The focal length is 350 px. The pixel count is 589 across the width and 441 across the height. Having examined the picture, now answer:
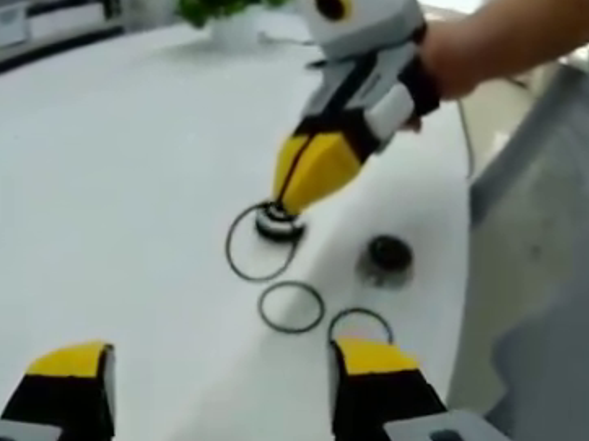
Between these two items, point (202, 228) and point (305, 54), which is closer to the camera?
point (202, 228)

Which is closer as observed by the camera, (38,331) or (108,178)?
(38,331)

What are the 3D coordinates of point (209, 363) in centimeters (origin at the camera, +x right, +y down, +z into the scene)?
(-4.7, 8.6, 19.0)

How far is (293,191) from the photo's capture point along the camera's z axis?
7.23 inches

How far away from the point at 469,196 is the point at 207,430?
0.372m

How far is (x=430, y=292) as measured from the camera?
0.252 m

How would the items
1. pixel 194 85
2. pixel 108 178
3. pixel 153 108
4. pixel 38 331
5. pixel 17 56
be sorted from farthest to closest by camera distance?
pixel 17 56 > pixel 194 85 > pixel 153 108 > pixel 108 178 > pixel 38 331

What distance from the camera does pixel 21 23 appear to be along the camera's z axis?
57.29 inches

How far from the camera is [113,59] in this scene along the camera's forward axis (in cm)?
76.1

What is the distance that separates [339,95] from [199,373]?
19.9cm

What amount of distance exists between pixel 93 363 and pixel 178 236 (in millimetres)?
196

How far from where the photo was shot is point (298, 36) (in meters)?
1.073

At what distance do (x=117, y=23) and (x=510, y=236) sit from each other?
2.753 metres

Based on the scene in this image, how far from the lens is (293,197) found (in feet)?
0.606

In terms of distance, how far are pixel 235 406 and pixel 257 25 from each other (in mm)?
921

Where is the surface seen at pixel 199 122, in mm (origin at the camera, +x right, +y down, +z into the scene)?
(-128, -134, 448)

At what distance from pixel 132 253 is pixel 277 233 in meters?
0.115

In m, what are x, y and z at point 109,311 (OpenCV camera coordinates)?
(-0.121, 0.065, 0.204)

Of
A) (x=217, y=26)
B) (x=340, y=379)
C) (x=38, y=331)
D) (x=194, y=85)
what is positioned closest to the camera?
(x=340, y=379)

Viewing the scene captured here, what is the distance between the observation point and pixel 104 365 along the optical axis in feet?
0.273

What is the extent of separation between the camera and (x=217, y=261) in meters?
0.256

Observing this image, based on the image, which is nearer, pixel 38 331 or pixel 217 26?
pixel 38 331

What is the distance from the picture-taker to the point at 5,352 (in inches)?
6.16
